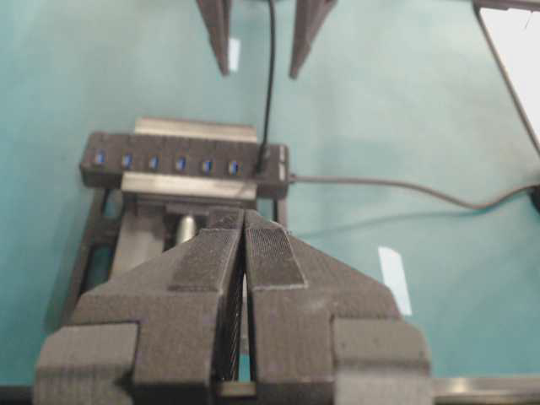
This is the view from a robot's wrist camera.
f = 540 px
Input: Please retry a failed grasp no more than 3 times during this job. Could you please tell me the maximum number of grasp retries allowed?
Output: 3 retries
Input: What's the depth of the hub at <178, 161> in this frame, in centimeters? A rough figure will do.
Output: ~41 cm
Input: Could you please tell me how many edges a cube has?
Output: A cube has twelve edges.
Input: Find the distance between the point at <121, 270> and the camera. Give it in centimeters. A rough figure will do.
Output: ~38 cm
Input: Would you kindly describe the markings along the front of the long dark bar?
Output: A row of small blue marks
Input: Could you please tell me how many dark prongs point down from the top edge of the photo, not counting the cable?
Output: Two dark prongs point down from the top edge.
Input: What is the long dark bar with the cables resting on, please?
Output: A dark frame-like fixture
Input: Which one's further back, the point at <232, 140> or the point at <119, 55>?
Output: the point at <119, 55>
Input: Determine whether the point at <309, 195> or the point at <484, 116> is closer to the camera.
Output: the point at <309, 195>
